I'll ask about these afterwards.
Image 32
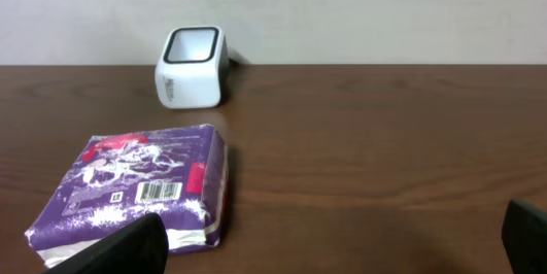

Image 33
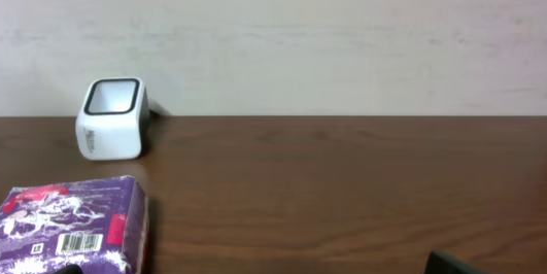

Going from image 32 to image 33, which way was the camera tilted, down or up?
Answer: up
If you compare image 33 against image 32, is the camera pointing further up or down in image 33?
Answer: up
